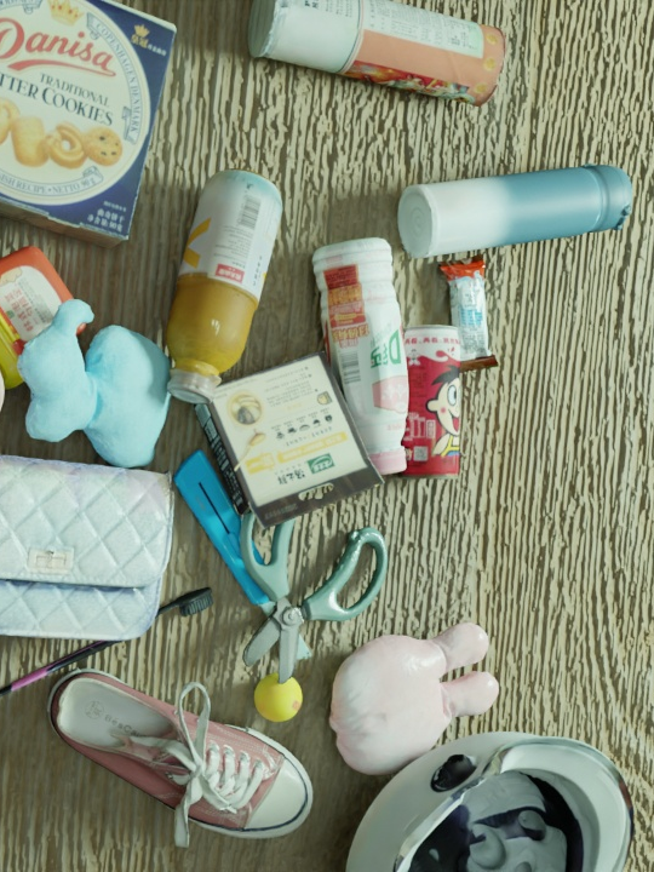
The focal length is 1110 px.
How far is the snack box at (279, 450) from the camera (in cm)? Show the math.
Opposite edges: (258, 372), (316, 509)
Real span ≈ 12.3 cm
Apparent span = √((316 - 258)² + (509 - 372)²) = 149 px
Distance from the camera = focal length · real span / apparent span = 1110 · 12.3 / 149 = 91.6 cm
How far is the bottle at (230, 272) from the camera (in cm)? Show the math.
Opposite edges: (249, 172), (187, 402)
Real span ≈ 19.1 cm
Apparent span = √((249 - 187)² + (402 - 172)²) = 238 px
Distance from the camera = focal length · real span / apparent span = 1110 · 19.1 / 238 = 89.1 cm
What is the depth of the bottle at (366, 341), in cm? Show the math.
Opposite edges: (348, 241), (387, 475)
Real span ≈ 20.2 cm
Apparent span = √((387 - 348)² + (475 - 241)²) = 237 px
Distance from the camera = focal length · real span / apparent span = 1110 · 20.2 / 237 = 94.6 cm
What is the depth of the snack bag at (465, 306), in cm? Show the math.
Opposite edges: (460, 261), (483, 368)
Real span ≈ 9.8 cm
Apparent span = √((483 - 460)² + (368 - 261)²) = 109 px
Distance from the camera = focal length · real span / apparent span = 1110 · 9.8 / 109 = 99.8 cm
